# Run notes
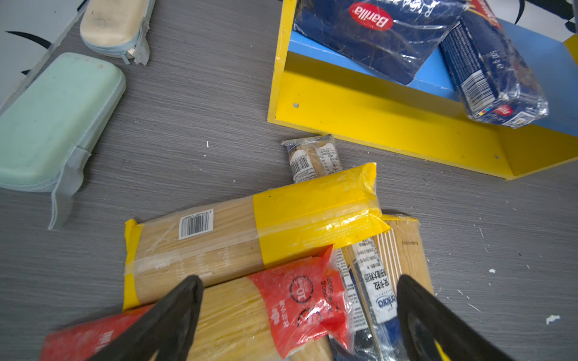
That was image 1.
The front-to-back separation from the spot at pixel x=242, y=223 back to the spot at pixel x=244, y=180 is 2.9 in.
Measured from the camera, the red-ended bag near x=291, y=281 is 7.4 in away.
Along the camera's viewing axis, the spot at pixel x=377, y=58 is 8.1 in out.
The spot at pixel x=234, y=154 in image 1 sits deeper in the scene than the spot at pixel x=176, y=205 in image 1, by 1.7 in.
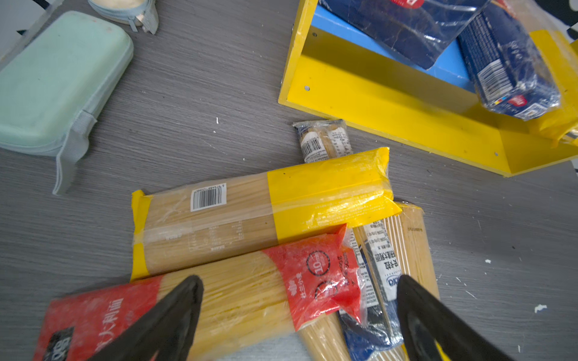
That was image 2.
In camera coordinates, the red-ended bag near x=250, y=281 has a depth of 7.1 in.
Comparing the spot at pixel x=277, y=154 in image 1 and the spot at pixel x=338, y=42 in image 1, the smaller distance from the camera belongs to the spot at pixel x=338, y=42 in image 1.
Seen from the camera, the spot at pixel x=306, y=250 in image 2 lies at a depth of 7.6 in.
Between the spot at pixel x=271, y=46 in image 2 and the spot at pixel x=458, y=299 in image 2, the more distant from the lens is the spot at pixel x=271, y=46 in image 2.
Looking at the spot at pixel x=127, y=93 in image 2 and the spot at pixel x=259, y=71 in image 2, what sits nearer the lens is the spot at pixel x=127, y=93 in image 2.
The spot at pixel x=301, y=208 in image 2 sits 8.5 in from the camera.
